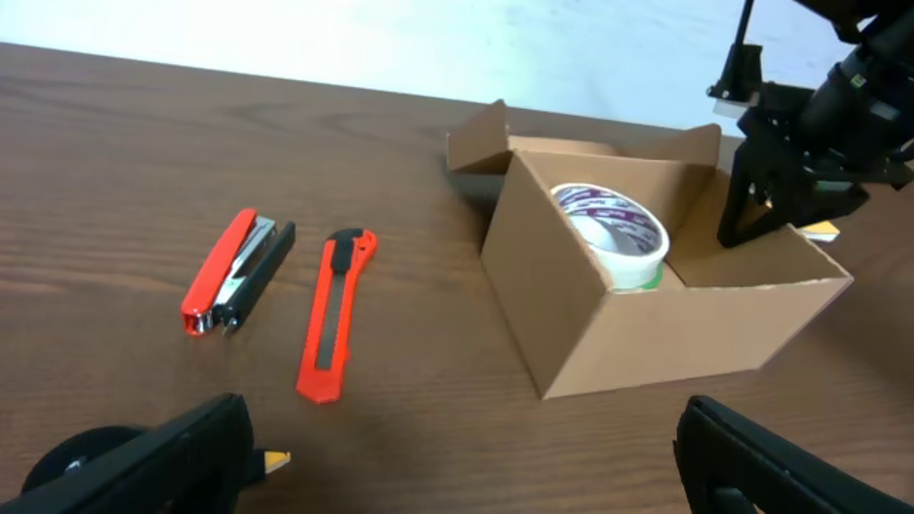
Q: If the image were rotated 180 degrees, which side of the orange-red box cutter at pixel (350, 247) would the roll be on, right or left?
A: left
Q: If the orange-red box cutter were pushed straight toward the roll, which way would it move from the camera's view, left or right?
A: right
